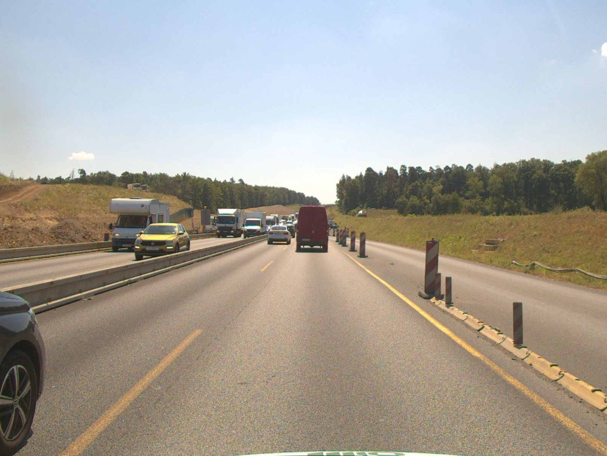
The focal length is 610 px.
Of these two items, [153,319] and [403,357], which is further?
[153,319]

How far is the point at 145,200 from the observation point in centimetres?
3588

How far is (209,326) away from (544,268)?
18.9 m

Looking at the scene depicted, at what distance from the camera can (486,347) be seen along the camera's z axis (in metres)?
7.87

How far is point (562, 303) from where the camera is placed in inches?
502

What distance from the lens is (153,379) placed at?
6194 mm

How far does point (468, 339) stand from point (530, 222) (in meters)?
31.6

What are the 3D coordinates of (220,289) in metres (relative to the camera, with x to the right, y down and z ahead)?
(-2.00, 1.41, 14.89)

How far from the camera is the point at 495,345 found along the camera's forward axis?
7.98m

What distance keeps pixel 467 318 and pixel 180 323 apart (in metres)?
4.67

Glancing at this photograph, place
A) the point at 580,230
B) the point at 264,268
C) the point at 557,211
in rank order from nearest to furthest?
the point at 264,268, the point at 580,230, the point at 557,211

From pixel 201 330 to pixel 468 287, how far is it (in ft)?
29.1

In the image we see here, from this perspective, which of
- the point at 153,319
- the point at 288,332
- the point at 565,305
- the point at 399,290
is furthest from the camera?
the point at 399,290

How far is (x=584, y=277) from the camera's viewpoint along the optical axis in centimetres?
1957

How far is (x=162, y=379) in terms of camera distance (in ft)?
20.1

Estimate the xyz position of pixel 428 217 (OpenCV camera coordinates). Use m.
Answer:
(15.00, -1.19, 73.34)

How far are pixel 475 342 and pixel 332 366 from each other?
239 cm

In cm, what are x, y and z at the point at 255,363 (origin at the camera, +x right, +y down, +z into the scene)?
(-54, 145, 692)

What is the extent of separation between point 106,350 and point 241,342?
1.70 metres

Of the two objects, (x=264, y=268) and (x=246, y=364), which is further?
(x=264, y=268)

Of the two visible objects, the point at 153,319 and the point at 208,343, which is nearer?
the point at 208,343

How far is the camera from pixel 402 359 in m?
7.09

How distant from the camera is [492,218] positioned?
45.2 meters
